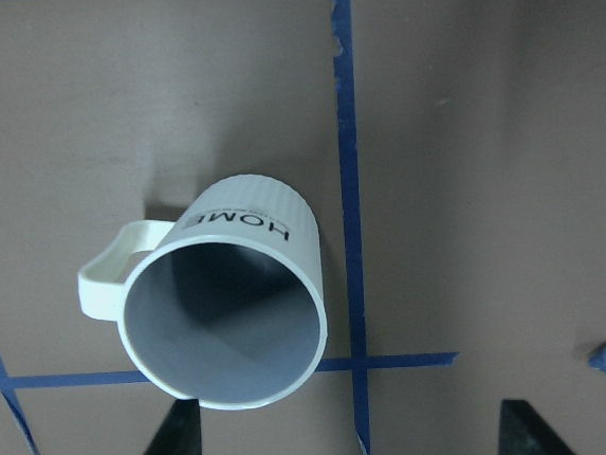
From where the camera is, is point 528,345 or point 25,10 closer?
point 25,10

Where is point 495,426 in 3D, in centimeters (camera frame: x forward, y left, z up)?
(33.1, -13.2, -13.6)

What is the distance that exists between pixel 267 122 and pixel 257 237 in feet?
0.300

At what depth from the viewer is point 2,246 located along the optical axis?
0.291 m

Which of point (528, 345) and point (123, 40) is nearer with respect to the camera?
point (123, 40)

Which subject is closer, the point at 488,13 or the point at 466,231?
the point at 488,13

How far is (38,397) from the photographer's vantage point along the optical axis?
0.334 m

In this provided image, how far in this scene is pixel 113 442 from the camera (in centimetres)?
34.8

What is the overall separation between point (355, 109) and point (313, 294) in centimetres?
11.1

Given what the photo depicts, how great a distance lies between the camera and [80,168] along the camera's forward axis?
27.2 cm

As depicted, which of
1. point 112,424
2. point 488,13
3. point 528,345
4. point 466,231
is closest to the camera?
point 488,13

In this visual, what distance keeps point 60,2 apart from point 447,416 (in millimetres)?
333

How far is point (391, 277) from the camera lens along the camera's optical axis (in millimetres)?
291

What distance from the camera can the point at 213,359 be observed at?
23.6 cm

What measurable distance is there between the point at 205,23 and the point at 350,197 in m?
0.115

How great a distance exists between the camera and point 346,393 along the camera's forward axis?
0.325 metres

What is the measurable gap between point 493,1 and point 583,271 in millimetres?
161

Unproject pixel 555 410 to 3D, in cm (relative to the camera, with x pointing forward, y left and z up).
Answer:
(32.4, -16.9, -12.2)

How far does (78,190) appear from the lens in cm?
27.7

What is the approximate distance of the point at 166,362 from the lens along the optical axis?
0.217 meters

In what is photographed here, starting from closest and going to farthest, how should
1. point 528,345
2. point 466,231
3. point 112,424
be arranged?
point 466,231 → point 528,345 → point 112,424

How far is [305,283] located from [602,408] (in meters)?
0.261

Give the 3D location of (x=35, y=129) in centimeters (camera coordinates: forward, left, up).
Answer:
(26.4, 14.3, 5.2)
